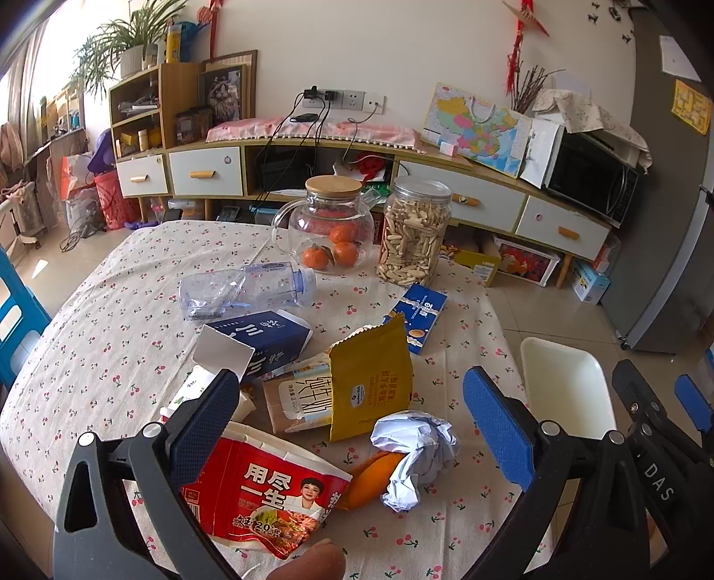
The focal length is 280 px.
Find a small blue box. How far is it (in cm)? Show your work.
Pixel: (420, 317)
Opposite edges: (394, 305), (432, 326)
Apparent size = √((432 − 394)² + (326 − 305)²) = 43 px
Physical size ≈ 5.6 cm
Depth = focal length × physical size / apparent size = 280 × 5.6 / 43 = 36.5 cm
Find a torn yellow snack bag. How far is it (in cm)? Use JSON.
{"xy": [371, 375], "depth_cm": 20.1}
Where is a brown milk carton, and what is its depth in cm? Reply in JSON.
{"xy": [299, 397], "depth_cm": 22.5}
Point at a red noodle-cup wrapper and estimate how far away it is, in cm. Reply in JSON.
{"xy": [268, 491], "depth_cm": 15.6}
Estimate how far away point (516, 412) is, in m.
0.073
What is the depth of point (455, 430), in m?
0.246
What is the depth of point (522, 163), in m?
0.849
